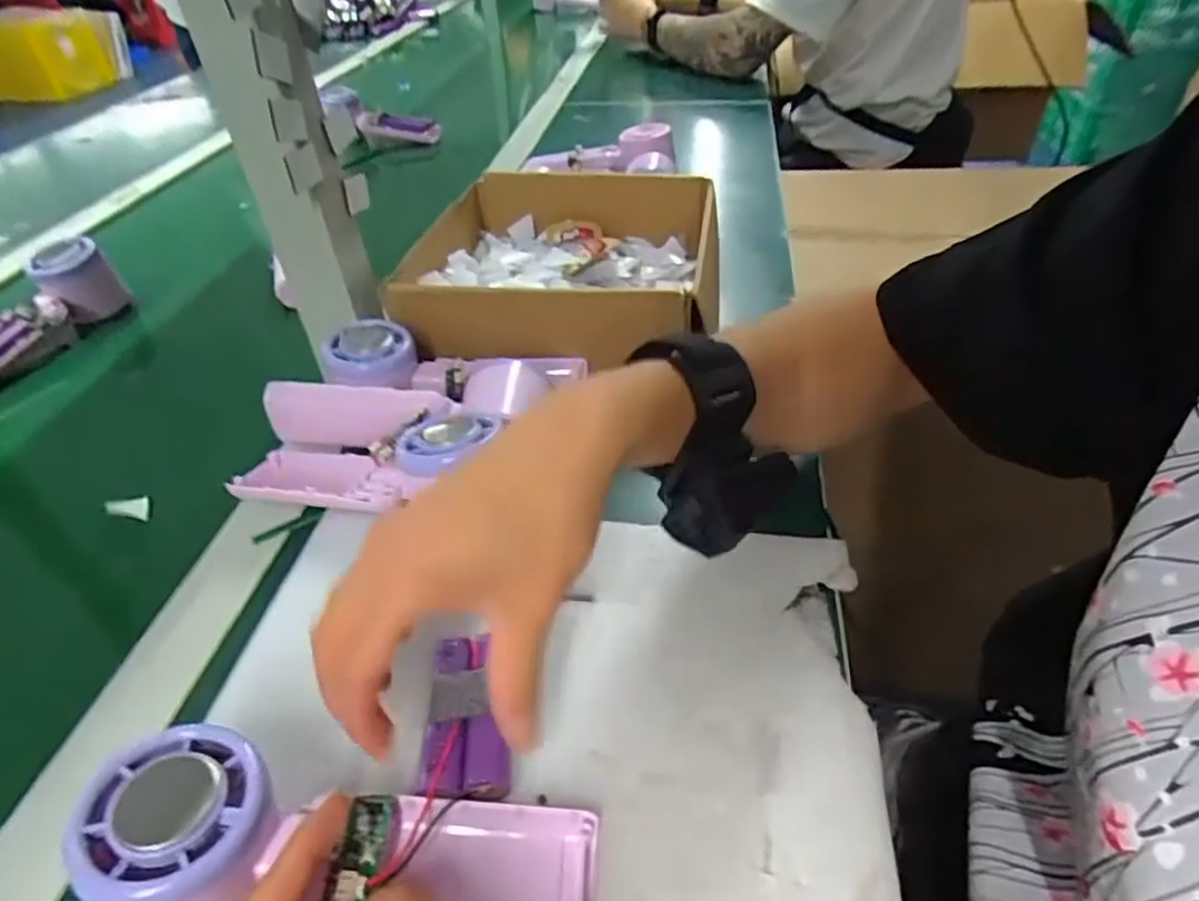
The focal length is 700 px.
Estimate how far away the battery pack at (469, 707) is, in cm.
28.2
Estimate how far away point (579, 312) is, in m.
0.507
